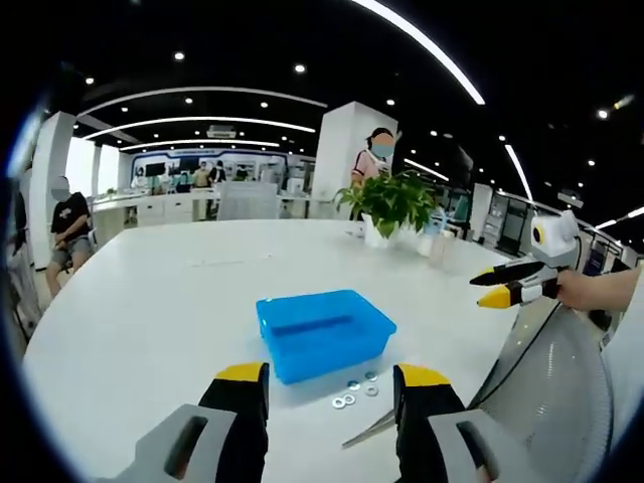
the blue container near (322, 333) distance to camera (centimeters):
32.1
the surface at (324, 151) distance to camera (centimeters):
324.0
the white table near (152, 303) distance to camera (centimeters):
29.1
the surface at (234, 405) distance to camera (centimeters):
6.5
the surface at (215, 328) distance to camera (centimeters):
28.5
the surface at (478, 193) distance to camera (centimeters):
450.2
